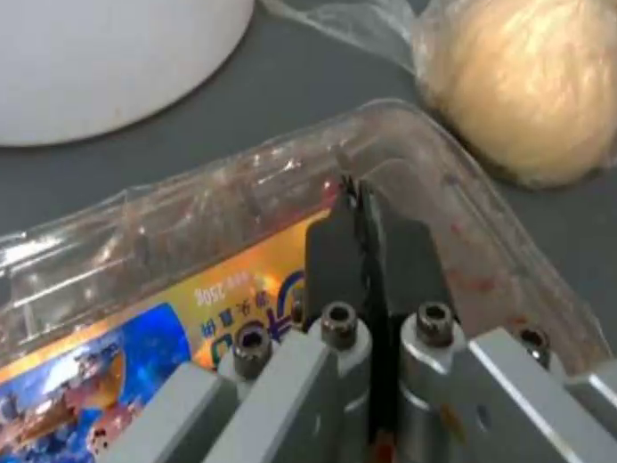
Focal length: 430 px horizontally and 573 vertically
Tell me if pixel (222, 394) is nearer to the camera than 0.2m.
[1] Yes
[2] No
[1]

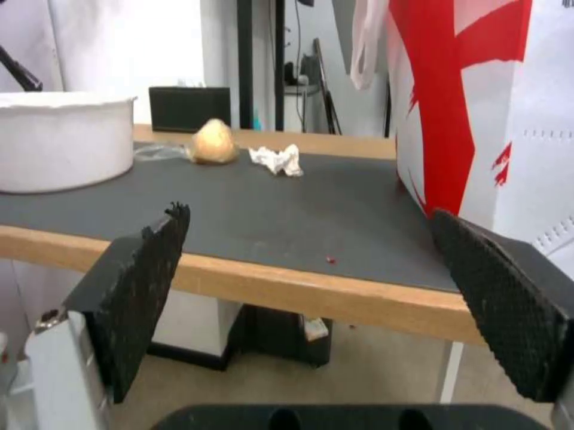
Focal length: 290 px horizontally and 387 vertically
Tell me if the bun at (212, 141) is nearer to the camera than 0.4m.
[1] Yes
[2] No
[2]

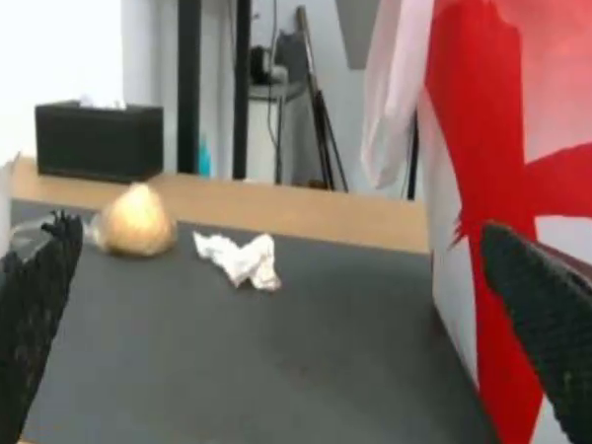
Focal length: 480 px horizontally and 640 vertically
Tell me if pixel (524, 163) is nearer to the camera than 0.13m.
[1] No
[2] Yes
[1]

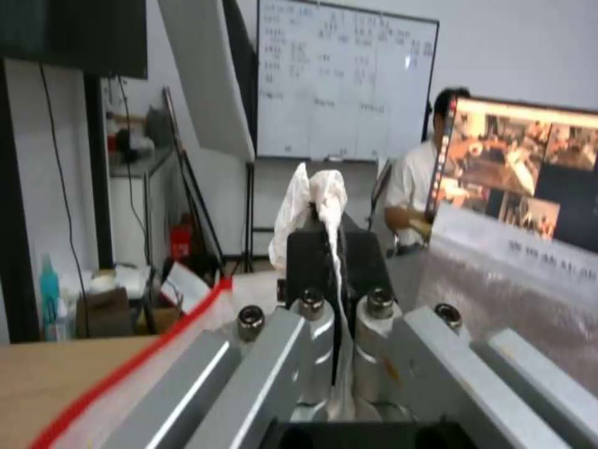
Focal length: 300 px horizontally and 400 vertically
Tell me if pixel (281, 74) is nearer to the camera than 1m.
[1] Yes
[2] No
[2]

